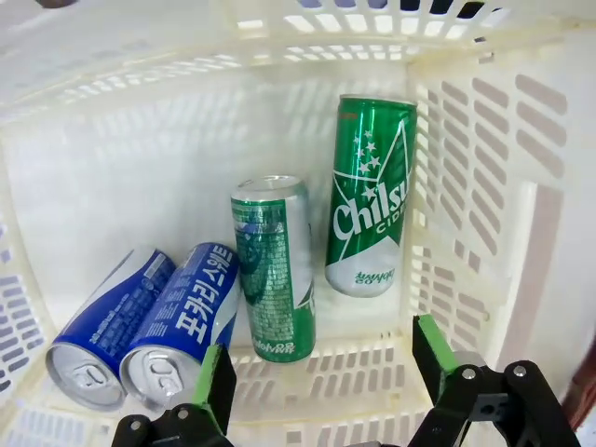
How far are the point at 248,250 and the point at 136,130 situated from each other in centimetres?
13.0

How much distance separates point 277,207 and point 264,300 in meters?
0.064

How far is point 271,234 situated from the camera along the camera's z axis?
0.197m

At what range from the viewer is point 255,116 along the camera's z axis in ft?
0.756

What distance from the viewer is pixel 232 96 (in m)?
0.225

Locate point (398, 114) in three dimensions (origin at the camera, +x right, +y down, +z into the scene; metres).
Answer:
(0.058, -0.068, 0.185)

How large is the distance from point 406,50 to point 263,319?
0.195 m

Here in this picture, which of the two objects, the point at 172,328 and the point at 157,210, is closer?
the point at 172,328

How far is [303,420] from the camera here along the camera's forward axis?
21.7 centimetres

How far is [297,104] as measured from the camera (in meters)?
0.229

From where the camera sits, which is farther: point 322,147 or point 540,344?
point 322,147

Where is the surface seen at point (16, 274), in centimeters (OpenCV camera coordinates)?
(-27.7, 4.4, 24.4)

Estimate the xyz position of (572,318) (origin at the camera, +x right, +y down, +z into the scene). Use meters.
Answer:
(0.095, 0.031, 0.087)

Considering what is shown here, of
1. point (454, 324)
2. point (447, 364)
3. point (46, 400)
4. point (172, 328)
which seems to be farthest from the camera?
point (46, 400)

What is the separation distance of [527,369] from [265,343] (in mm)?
175

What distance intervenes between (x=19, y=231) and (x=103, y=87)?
173mm

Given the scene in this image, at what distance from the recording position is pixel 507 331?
13.4cm

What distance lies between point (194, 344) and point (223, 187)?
0.127 m

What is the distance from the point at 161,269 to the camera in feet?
0.780

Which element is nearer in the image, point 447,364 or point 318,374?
point 447,364

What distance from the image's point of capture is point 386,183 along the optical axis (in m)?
0.198

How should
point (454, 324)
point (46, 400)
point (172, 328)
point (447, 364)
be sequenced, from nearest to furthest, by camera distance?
point (447, 364)
point (172, 328)
point (454, 324)
point (46, 400)

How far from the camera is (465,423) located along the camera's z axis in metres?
0.074
